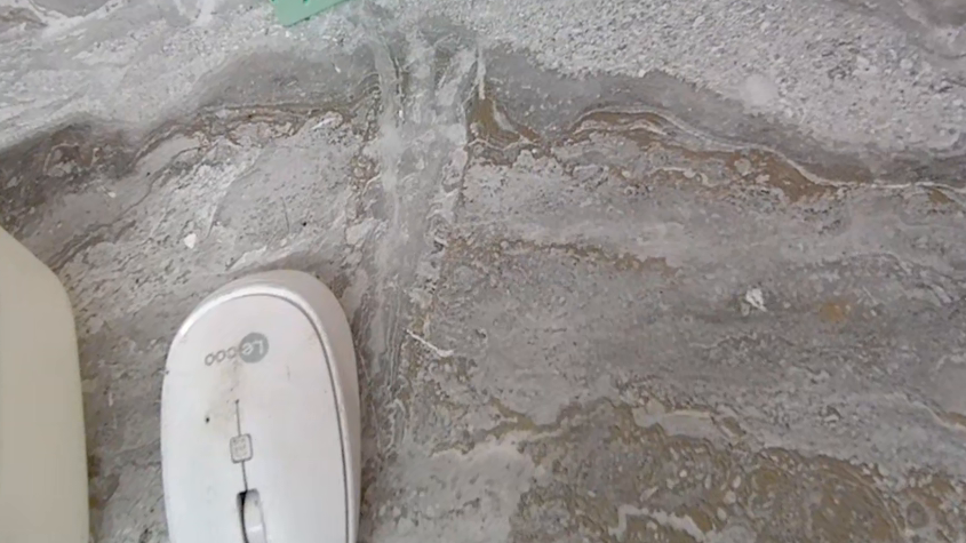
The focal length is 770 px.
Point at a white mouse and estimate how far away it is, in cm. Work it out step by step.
Pixel: (262, 367)
Endpoints: (161, 448), (359, 448)
Size in the image = 359 - 161 = 198 px
Physical size ~ 6.0 cm
Depth = focal length * physical size / size in the image = 770 * 6.0 / 198 = 23.3 cm
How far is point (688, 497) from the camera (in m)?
0.21
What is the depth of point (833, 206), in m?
0.24
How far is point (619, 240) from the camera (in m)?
0.25
